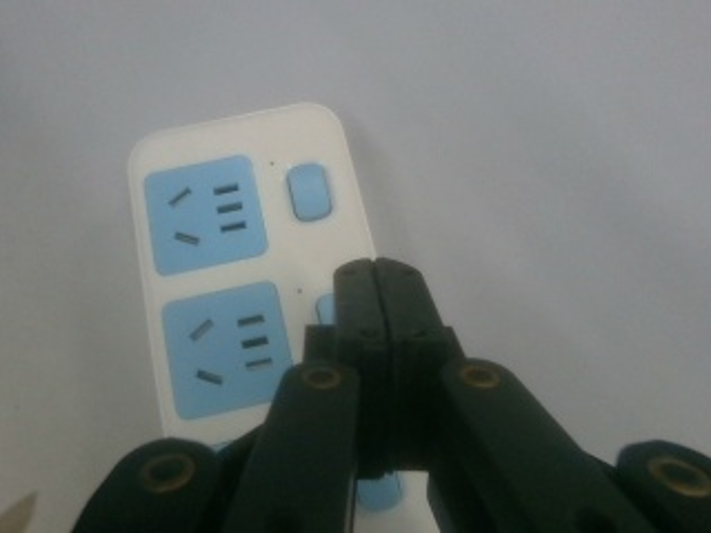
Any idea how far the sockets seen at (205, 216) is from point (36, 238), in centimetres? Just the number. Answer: 7.4
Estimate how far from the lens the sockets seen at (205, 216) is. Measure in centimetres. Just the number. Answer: 14.5
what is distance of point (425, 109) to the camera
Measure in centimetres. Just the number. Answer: 19.1
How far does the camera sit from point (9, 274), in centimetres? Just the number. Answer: 16.6
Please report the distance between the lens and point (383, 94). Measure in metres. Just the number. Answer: 0.191
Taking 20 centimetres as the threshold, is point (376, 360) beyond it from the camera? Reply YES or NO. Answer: NO
